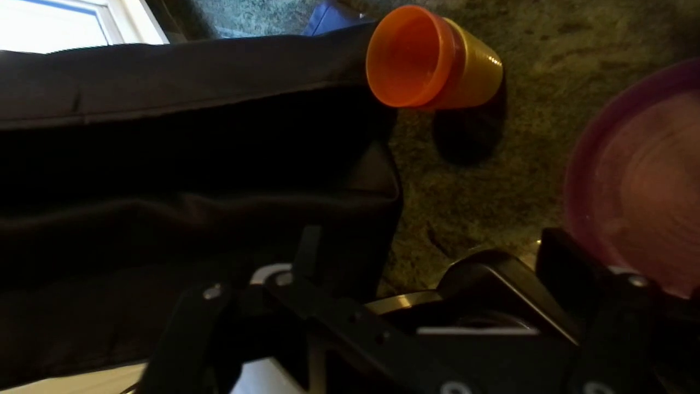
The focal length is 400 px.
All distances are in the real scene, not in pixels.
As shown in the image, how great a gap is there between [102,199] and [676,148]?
470 millimetres

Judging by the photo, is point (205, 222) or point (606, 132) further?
point (205, 222)

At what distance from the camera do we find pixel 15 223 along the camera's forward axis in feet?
1.067

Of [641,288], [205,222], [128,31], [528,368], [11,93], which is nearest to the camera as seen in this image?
[528,368]

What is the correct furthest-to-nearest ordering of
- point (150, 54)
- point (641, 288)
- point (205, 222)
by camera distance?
point (205, 222), point (150, 54), point (641, 288)

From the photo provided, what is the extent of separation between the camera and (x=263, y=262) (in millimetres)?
443

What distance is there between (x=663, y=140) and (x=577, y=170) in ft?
0.193

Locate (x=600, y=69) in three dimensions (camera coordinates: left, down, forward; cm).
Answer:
(-20.3, -10.6, 32.9)

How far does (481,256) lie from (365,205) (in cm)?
14.5

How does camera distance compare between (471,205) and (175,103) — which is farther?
(471,205)

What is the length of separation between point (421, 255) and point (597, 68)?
0.253 metres

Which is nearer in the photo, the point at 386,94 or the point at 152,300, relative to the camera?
the point at 386,94

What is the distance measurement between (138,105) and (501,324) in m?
0.366

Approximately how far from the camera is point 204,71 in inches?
14.43

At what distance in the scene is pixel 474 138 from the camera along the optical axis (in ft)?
1.351

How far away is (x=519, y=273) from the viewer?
0.372m

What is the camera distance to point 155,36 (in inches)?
33.83

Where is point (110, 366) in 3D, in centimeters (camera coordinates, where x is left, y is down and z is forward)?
(21.6, 15.0, 35.8)

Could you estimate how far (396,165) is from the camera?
0.488 meters

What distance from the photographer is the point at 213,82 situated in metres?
0.364

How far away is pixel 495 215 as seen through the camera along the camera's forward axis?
401 millimetres

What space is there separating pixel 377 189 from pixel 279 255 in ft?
0.451

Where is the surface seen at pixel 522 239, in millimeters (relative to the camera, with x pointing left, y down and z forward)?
(-162, 39, 383)
